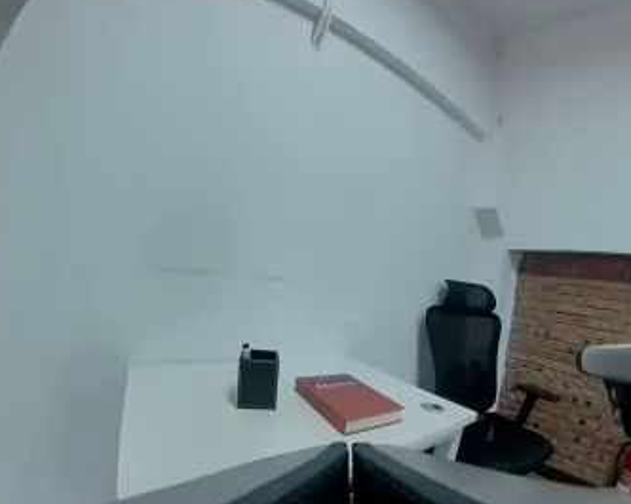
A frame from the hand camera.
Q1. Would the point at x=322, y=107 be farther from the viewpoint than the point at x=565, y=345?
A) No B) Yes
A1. A) No

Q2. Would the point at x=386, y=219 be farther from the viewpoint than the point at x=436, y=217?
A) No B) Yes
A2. A) No

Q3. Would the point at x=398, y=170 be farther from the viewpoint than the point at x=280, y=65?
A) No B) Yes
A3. B) Yes

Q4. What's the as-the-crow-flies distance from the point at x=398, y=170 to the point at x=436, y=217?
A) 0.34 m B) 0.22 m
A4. A) 0.34 m

